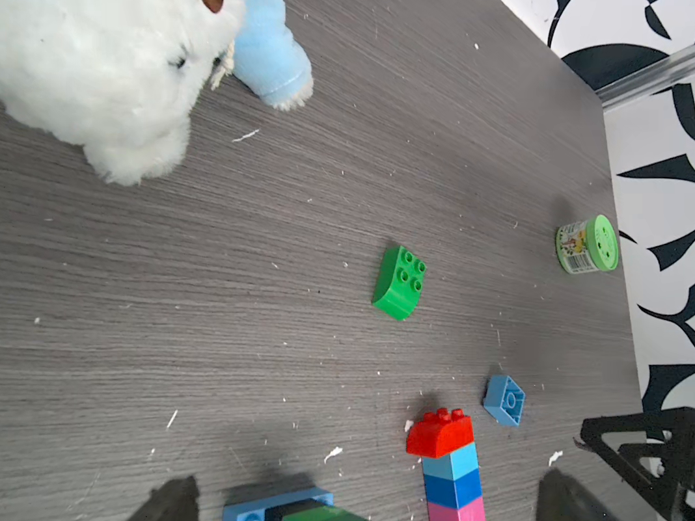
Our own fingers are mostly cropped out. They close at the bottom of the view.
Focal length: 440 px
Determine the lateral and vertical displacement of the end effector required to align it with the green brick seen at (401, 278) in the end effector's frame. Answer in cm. 3.1 to the right, then 8.3 down
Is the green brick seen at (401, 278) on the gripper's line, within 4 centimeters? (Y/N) N
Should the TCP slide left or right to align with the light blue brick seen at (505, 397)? right
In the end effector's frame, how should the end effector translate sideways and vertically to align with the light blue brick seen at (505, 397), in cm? 13.4 to the right, then 20.6 down
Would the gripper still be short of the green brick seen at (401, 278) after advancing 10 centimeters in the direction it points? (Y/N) Y
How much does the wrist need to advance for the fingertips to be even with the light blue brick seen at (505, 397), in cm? 24.6
